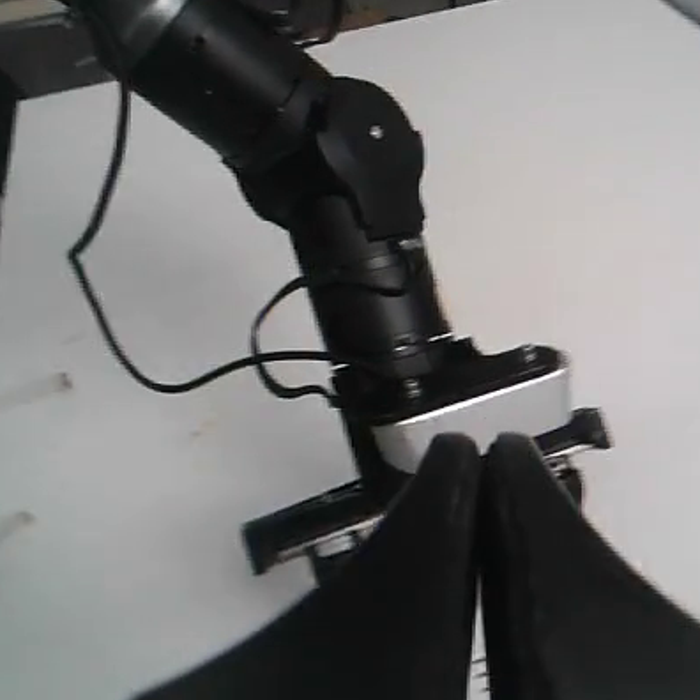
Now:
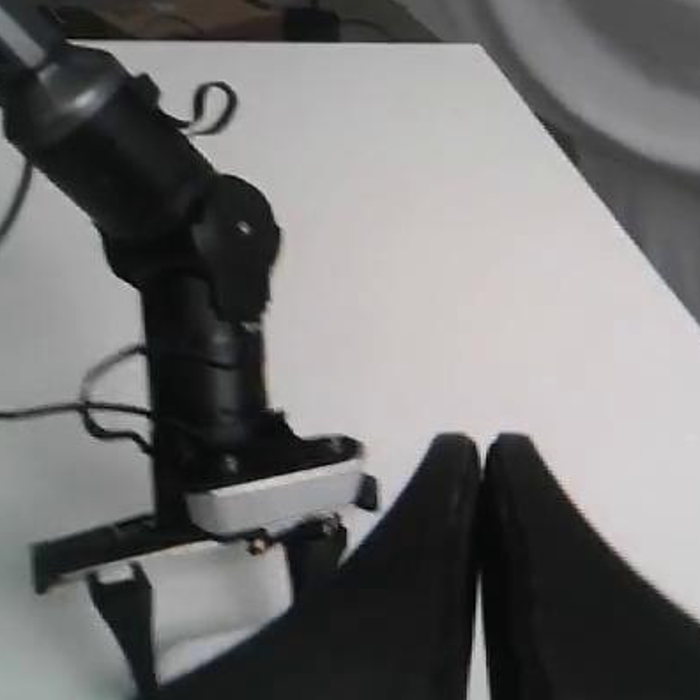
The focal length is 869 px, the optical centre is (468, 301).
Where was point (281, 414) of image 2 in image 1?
[468, 340]
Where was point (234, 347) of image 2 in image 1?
[396, 270]
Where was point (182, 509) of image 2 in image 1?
[376, 452]
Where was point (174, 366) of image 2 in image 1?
[334, 298]
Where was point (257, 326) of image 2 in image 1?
[417, 243]
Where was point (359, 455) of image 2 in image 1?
[563, 365]
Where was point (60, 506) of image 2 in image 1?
[271, 488]
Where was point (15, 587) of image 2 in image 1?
[234, 575]
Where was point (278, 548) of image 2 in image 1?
hidden
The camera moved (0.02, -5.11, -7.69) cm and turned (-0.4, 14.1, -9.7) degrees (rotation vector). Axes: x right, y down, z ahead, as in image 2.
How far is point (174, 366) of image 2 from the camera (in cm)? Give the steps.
Same point in image 1: (334, 298)
Lens distortion: small
With the camera's turn undone = (334, 298) rotated by (0.4, -14.1, 9.7) degrees = (106, 248)
Disparity in y = 248 - 366 = -118 px
Pixels from centre = 248 - 301 = -53 px
Depth = (focal length × move down - pixels from centre × move ahead) / disparity = (869 × (-5.11) - (-53) × (-7.69)) / (-118) = (-4440.59 - 407.57) / (-118) = -4848.16 / (-118) = 41.1 cm
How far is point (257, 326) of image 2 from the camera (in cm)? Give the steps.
Same point in image 1: (417, 243)
Lens distortion: small
With the camera's turn undone = (417, 243) rotated by (0.4, -14.1, 9.7) degrees = (207, 207)
Disparity in y = 207 - 326 = -119 px
Pixels from centre = 207 - 301 = -94 px
Depth = (focal length × move down - pixels from centre × move ahead) / disparity = (869 × (-5.11) - (-94) × (-7.69)) / (-119) = (-4440.59 - 722.86) / (-119) = -5163.45 / (-119) = 43.4 cm
